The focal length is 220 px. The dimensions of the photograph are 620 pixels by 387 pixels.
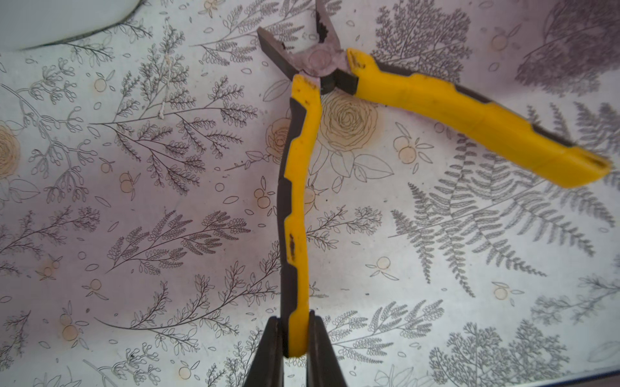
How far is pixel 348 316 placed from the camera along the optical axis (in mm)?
137

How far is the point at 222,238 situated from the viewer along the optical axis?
0.462 ft

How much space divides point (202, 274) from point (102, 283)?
7.5 centimetres

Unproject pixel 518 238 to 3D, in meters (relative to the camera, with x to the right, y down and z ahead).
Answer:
(0.126, 0.020, 0.126)

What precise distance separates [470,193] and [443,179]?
0.057 feet

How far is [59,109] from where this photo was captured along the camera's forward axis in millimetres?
147

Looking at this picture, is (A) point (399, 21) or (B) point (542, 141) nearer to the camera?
(B) point (542, 141)

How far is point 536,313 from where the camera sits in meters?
0.127

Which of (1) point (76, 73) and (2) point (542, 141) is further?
(1) point (76, 73)

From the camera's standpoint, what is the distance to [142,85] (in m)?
0.140

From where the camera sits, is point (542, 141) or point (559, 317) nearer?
point (542, 141)

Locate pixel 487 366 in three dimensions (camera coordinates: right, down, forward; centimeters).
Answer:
(11.2, 9.4, 13.1)

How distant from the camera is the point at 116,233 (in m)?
0.148

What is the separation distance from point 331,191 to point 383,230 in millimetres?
39

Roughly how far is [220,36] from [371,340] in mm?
201

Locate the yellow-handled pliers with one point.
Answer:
(299, 187)

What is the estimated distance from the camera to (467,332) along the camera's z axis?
0.132m

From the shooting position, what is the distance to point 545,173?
0.304ft
